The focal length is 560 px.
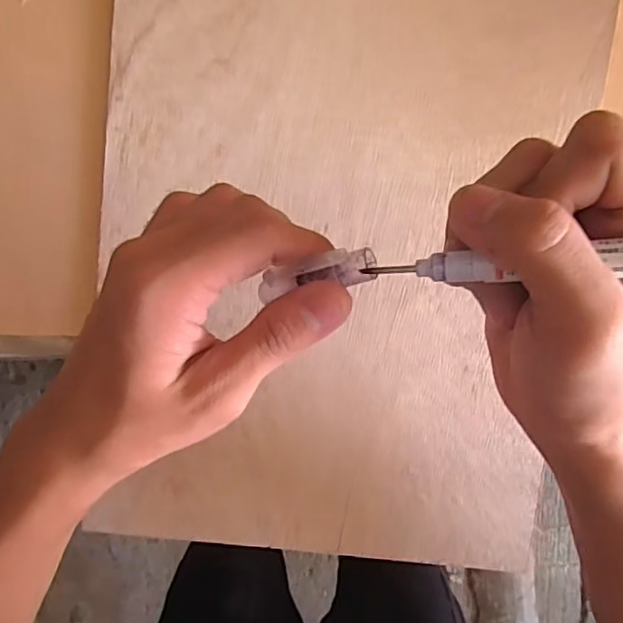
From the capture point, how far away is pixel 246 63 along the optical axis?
0.304 meters

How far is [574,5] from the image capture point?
0.291 metres

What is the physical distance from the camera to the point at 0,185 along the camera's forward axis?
0.319m

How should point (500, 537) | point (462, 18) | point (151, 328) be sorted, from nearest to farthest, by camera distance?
point (151, 328) → point (462, 18) → point (500, 537)

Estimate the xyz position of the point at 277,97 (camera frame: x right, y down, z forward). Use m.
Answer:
(-0.018, -0.117, 0.306)

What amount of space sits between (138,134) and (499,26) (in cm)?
20.3

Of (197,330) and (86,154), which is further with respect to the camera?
(86,154)

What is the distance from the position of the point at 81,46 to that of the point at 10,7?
0.042 meters

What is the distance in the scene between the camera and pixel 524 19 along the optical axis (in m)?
0.293

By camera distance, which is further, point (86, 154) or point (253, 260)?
point (86, 154)

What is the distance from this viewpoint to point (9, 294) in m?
0.334

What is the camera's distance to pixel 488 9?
29.2 centimetres

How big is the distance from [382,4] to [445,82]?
5.2 centimetres

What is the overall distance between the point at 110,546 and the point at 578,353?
1204mm

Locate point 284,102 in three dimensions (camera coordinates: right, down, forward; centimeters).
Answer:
(-1.5, -11.4, 30.6)

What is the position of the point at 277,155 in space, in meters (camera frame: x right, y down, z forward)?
(-0.019, -0.086, 0.309)

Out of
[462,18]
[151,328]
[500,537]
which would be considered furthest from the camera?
[500,537]

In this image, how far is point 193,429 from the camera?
0.191 metres

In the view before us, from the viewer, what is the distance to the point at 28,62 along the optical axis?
30.8 cm

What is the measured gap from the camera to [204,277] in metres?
0.180

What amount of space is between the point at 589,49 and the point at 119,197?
0.876 feet

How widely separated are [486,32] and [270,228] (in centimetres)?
19.6

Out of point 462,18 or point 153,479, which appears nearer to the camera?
point 462,18
